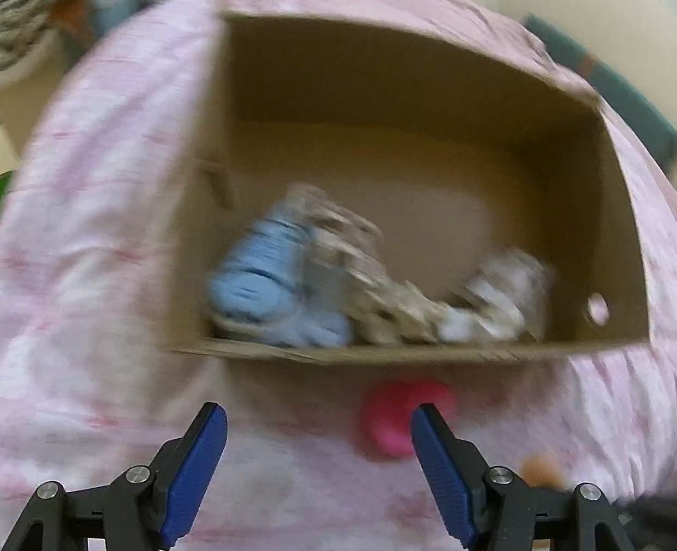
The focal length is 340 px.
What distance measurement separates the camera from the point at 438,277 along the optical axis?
0.232 m

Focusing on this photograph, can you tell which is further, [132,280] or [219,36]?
[132,280]

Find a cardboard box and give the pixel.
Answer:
(616, 210)

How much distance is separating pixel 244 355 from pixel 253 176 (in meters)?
0.158

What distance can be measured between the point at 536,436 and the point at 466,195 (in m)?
0.191

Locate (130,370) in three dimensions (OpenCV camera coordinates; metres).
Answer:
(-0.120, 0.052, 0.162)

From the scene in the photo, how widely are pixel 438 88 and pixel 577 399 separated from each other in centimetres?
25.3

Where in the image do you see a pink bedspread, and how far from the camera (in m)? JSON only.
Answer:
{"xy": [94, 254], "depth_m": 0.204}

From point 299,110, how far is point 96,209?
18.0cm

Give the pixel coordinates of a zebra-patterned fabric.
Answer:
(23, 13)

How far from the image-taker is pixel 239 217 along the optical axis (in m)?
0.221

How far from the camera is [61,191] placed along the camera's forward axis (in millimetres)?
216

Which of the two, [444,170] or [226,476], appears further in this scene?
[444,170]

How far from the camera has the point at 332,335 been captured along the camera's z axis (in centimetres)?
19.3

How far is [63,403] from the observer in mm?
145

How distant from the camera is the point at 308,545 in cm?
13.4

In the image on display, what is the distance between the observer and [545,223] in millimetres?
264

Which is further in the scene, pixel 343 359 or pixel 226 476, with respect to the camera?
pixel 226 476

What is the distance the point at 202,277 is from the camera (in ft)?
0.503

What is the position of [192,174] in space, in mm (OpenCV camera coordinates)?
(-61, -45, 128)
